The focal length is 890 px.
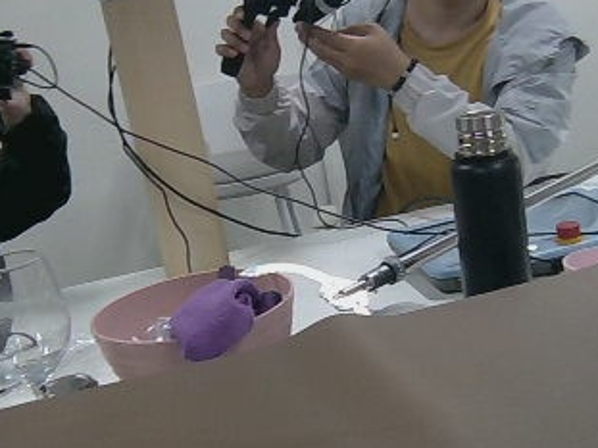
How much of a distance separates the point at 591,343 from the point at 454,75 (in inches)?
41.42

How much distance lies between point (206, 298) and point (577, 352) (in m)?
0.32

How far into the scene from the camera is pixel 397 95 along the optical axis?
4.579ft

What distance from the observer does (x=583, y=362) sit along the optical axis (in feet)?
1.90

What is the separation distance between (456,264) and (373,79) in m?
0.43

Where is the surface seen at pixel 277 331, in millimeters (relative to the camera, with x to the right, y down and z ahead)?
(-19, 97, 804)

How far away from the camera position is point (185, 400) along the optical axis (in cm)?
62.7

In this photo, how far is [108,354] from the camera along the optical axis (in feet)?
2.64

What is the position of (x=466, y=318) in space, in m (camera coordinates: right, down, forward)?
(0.130, 0.073, 0.686)

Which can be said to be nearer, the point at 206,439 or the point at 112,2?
the point at 206,439

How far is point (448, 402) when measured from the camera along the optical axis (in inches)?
21.92

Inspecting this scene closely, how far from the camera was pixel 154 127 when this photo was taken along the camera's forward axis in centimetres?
123.3

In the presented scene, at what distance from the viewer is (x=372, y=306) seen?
3.266 ft

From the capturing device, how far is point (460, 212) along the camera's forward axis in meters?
0.88

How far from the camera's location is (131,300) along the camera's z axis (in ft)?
3.02

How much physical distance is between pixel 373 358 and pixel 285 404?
0.08 meters

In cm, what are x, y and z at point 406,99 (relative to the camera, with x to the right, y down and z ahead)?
(16.7, -19.2, 139.5)

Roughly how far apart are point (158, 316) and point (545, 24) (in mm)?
973

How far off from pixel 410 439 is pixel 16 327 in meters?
0.35
